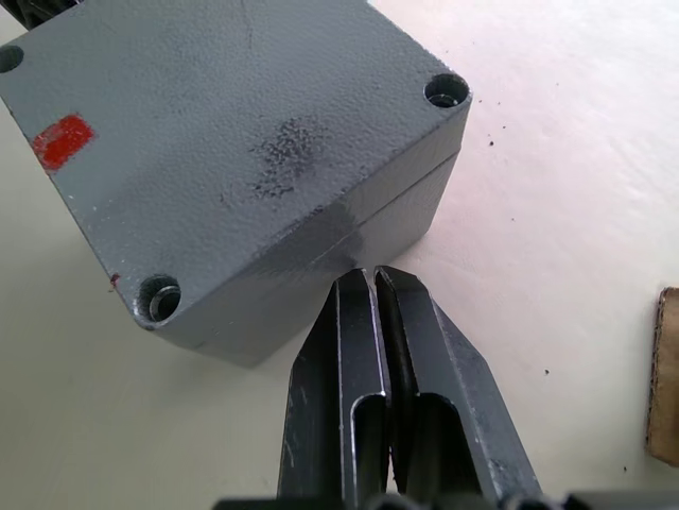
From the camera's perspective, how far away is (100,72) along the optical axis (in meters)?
0.085

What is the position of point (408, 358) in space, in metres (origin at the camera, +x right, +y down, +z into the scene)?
(0.011, 0.017, 0.067)

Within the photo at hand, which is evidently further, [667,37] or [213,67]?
[667,37]

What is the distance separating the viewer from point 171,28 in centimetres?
8.8

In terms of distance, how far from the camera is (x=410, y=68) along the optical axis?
0.253 ft

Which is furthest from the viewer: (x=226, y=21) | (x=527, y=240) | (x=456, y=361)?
(x=527, y=240)

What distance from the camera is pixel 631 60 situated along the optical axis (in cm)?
14.0

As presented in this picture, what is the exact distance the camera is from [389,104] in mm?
75

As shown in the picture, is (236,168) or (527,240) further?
(527,240)

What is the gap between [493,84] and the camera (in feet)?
0.466

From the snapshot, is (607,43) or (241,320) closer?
(241,320)

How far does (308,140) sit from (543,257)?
0.081 meters

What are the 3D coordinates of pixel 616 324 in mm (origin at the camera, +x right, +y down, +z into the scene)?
(75, 19, 110)

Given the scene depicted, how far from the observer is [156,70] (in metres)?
0.084

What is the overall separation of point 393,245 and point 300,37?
0.054 metres

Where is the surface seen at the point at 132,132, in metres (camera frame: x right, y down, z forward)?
(-0.039, -0.023, 0.079)

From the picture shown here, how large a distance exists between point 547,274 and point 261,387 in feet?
0.282

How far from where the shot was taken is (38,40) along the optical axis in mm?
90

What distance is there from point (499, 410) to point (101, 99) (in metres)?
0.092

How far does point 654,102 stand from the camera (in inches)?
5.24

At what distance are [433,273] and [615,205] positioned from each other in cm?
5.9

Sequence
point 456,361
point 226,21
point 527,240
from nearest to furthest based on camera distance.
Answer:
point 456,361 < point 226,21 < point 527,240
